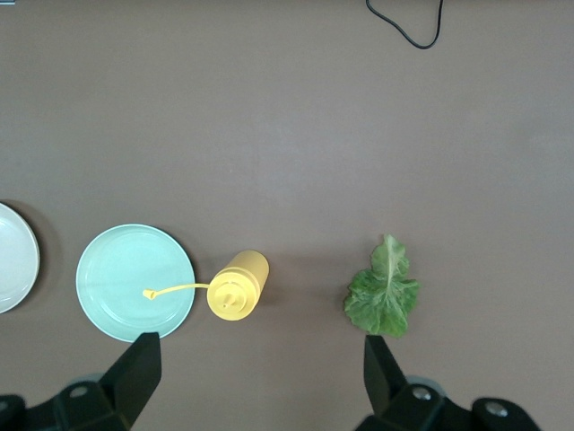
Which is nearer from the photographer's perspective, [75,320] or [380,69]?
[380,69]

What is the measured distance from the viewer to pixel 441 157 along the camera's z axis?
56.9cm

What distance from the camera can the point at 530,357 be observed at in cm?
58.7

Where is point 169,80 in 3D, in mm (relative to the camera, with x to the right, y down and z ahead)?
(-198, -226, 570)

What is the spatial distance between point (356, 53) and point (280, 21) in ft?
0.44

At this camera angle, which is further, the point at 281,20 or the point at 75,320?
the point at 75,320

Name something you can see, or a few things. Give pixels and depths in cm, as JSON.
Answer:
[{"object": "green lettuce leaf", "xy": [384, 293], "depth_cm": 56.4}, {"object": "yellow squeeze bottle", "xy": [236, 285], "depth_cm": 41.2}, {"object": "mint-green plate", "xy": [135, 282], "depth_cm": 58.6}]

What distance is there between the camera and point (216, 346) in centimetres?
59.7

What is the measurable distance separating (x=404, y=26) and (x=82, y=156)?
1.881 ft

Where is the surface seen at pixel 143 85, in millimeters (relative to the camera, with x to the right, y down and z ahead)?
(-241, -217, 572)

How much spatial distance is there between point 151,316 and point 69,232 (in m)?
0.20

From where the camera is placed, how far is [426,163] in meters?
0.57

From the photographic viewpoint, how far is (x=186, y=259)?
0.57m

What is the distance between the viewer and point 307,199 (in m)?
0.58

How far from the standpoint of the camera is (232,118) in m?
0.57

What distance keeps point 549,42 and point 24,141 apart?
88.0cm

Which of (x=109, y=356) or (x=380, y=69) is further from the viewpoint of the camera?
(x=109, y=356)

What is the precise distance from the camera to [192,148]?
577mm
